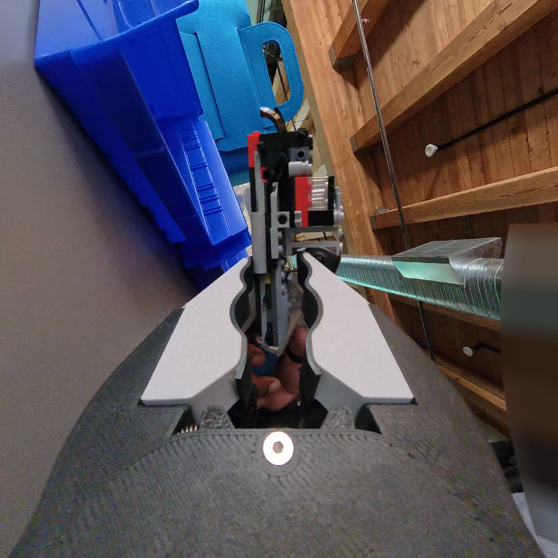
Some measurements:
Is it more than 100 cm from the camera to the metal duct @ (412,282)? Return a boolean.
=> true
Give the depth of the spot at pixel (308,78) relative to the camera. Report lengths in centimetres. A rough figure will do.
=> 371 cm
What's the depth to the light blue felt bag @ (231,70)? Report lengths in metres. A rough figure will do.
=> 0.50 m
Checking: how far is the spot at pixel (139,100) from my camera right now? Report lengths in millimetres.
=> 161 mm
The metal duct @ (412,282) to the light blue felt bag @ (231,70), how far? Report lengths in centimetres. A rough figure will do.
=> 252 cm
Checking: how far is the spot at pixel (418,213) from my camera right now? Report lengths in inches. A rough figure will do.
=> 118 in
